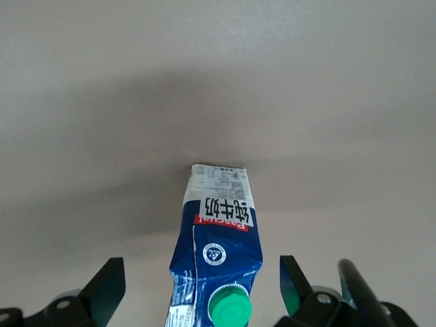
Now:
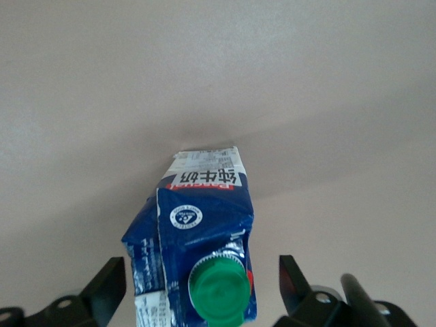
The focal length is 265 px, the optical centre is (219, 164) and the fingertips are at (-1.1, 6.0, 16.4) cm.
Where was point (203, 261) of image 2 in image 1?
[221, 288]
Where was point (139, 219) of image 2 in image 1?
[181, 252]
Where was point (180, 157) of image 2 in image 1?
[197, 172]
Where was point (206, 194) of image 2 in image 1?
[227, 233]
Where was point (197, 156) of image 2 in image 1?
[212, 173]
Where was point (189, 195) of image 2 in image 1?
[215, 232]
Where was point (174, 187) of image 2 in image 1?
[203, 221]
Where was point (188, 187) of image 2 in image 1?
[213, 222]
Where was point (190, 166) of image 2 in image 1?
[207, 187]
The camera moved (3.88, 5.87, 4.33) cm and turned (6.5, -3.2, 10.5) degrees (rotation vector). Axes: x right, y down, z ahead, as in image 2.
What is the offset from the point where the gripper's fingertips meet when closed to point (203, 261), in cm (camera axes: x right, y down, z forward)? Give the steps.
In image 1: (221, 288)
Lens distortion: small
With the camera's turn undone = (221, 288) rotated by (-6.5, 3.2, -10.5) degrees = (263, 323)
Disparity in y = 323 - 261 = 62 px
Pixels from centre = 323 - 164 = 159 px
Depth = (focal length * move down - pixels from centre * move ahead) / disparity = (265 * 5.87 - 159 * 4.33) / 62 = (1555.55 - 688.47) / 62 = 867.08 / 62 = 14.0 cm
Right of the camera = (x - centre x) * depth / focal length = (203 - 219) * 14.0 / 265 = -0.8 cm
Down from the camera = (y - centre y) * depth / focal length = (261 - 164) * 14.0 / 265 = 5.1 cm
Offset = (right, down, depth) - fingertips = (-0.8, 5.1, 14.0) - (-1.1, 6.0, 16.4) = (0.3, -0.9, -2.4) cm
If I closed now, would that point be between the fingertips? maybe
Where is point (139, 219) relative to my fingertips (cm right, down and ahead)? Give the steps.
In image 1: (181, 252)
Lens distortion: small
With the camera's turn undone = (181, 252) rotated by (-6.5, 3.2, -10.5) degrees = (215, 291)
Disparity in x = 215 - 139 = 76 px
Pixels from centre = 215 - 219 = -4 px
Depth = (focal length * move right - pixels from centre * move ahead) / disparity = (265 * 3.88 - (-4) * 4.33) / 76 = (1028.2 - (-17.32)) / 76 = 1045.52 / 76 = 13.8 cm
Right of the camera = (x - centre x) * depth / focal length = (139 - 219) * 13.8 / 265 = -4.2 cm
Down from the camera = (y - centre y) * depth / focal length = (219 - 164) * 13.8 / 265 = 2.9 cm
Offset = (right, down, depth) - fingertips = (-4.2, 2.9, 13.8) - (-1.1, 6.0, 16.4) = (-3.1, -3.1, -2.6) cm
If I closed now, would that point be between the fingertips? no
